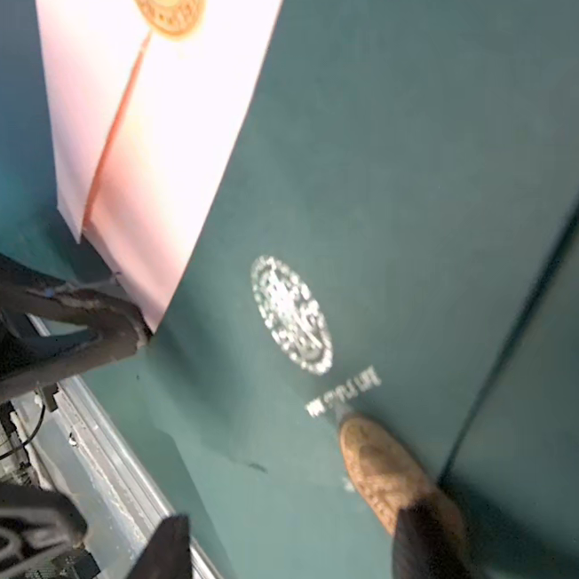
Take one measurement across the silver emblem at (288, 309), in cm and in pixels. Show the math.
Physical size: about 2.1 cm
Opposite edges: (258, 258), (325, 372)
Apparent size = sqrt((325 - 258)^2 + (372 - 258)^2) = 132 px
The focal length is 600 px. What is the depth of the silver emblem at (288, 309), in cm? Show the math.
Depth = focal length * physical size / apparent size = 600 * 2.1 / 132 = 9.5 cm
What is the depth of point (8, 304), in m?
0.17
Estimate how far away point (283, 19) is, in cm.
7.4
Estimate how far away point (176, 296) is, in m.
0.14
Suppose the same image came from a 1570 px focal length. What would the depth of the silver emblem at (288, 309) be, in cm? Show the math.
Depth = focal length * physical size / apparent size = 1570 * 2.1 / 132 = 25.0 cm
